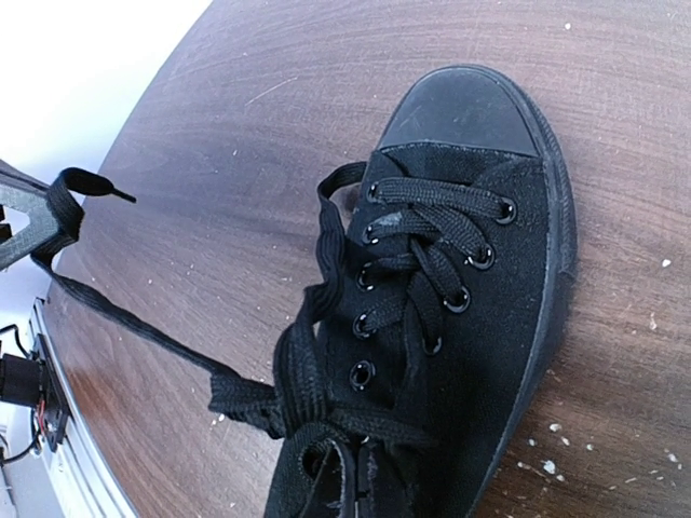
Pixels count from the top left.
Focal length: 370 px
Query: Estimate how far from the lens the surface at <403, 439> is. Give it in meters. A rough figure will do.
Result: It's 0.08 m away.
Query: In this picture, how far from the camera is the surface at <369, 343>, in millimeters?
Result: Maybe 107 mm.
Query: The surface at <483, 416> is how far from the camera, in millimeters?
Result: I'd estimate 96 mm.
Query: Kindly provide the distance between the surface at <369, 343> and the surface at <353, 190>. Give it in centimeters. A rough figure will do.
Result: 10 cm
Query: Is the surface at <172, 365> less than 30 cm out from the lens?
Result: Yes.
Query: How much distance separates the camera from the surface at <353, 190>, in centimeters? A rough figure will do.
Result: Estimated at 19 cm.
